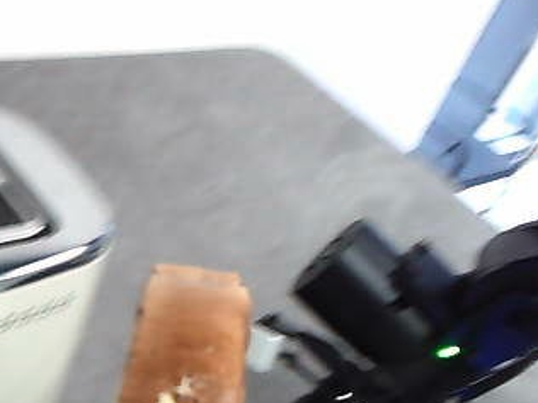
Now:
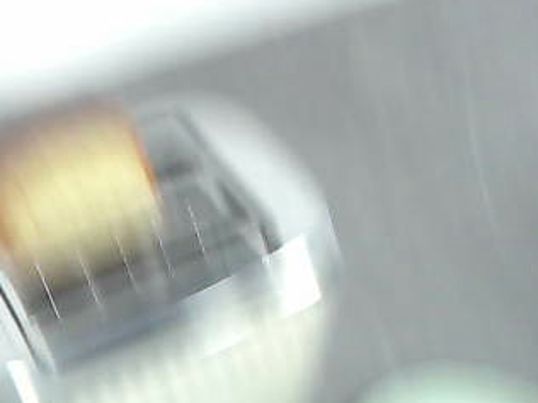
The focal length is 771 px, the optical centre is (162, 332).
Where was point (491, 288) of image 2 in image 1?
hidden
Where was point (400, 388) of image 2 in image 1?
hidden
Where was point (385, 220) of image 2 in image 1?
[138, 243]
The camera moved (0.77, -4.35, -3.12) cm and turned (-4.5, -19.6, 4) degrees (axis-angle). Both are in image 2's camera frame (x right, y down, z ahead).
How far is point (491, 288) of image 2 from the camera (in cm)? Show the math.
Same point in image 1: hidden, so can't triangulate
Depth by eye ~ 68.2 cm
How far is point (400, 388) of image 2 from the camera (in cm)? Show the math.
Same point in image 1: hidden, so can't triangulate
Depth by eye ~ 61.2 cm
